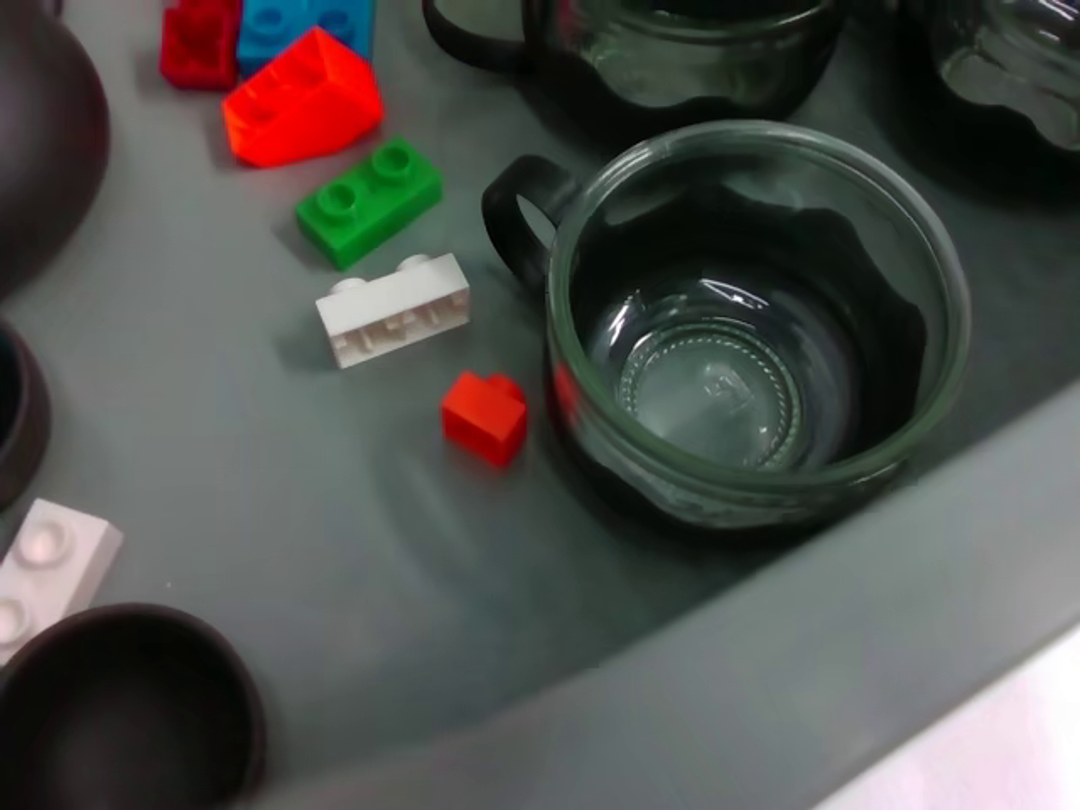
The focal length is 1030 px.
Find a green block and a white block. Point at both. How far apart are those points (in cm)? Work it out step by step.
Green block: pixel (383, 193), depth ~ 23.8 cm
White block: pixel (417, 302), depth ~ 22.1 cm
Offset in the image plane ~ 2.9 cm
Depth offset = 23.8 - 22.1 = 1.7 cm
Straight-line distance = sqrt(offset in the image plane**2 + depth offset**2) = sqrt(2.9**2 + 1.7**2) = 3.4 cm
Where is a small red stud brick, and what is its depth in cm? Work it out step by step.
Location: (485, 414)
Edge pixels: (448, 394), (524, 432)
Size in the image = sqrt((524 - 448)**2 + (432 - 394)**2) = 85 px
Actual size ~ 1.8 cm
Depth = focal length * actual size / size in the image = 1030 * 1.8 / 85 = 21.8 cm
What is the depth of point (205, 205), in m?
0.245
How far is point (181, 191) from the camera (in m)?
0.247
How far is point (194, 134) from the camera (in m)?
0.253
